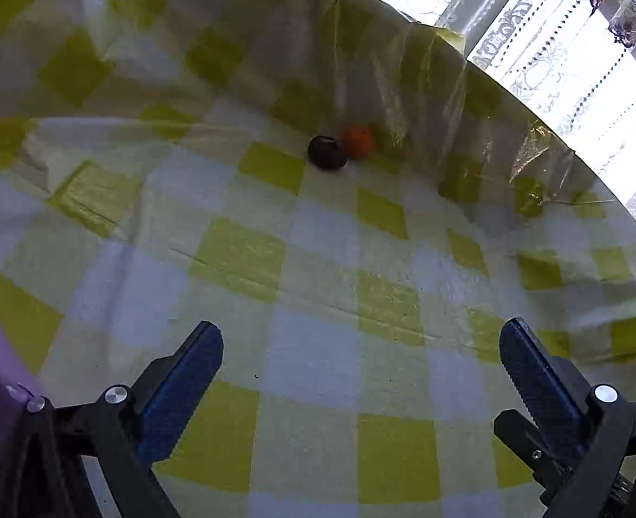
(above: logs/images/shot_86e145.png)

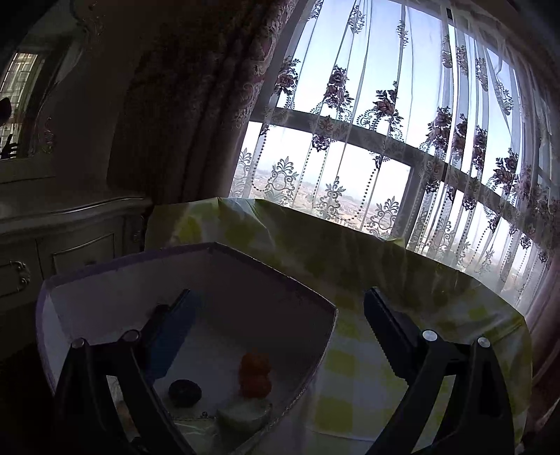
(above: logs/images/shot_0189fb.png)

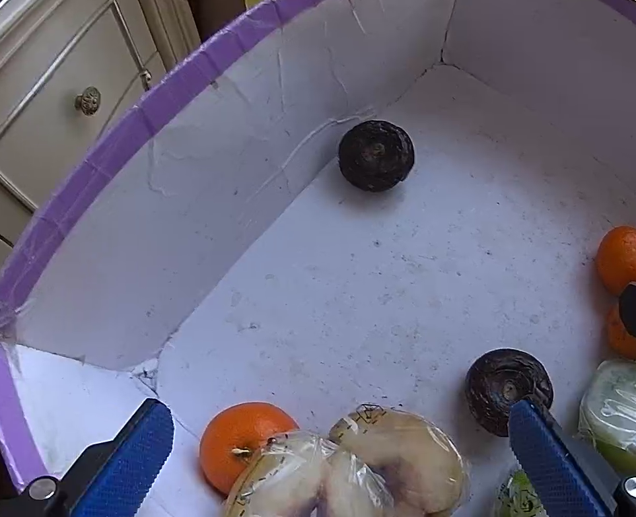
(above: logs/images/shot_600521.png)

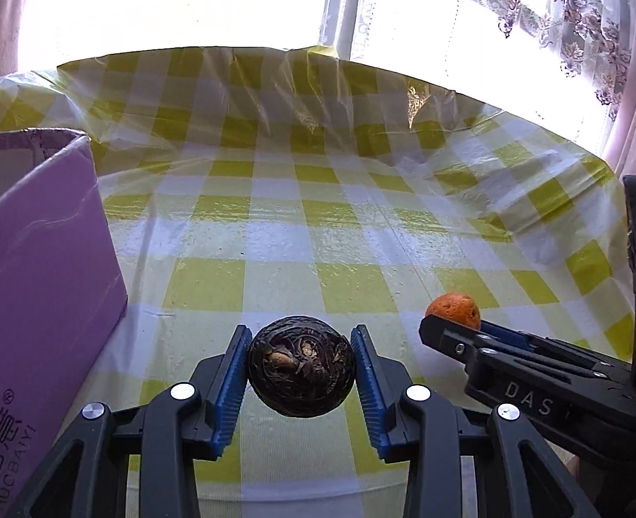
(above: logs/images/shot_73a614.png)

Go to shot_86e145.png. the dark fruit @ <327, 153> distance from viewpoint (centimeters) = 31.8
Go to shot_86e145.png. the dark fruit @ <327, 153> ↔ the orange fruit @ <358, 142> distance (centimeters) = 5.4
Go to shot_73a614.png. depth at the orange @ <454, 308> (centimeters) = 16.8
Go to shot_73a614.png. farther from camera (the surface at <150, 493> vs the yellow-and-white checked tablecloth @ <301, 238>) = yellow-and-white checked tablecloth @ <301, 238>
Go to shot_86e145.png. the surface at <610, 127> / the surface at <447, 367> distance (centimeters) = 56.1
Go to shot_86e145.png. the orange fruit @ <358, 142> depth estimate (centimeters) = 35.1
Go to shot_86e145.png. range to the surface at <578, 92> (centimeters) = 37.0
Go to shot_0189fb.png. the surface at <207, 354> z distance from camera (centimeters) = 27.0
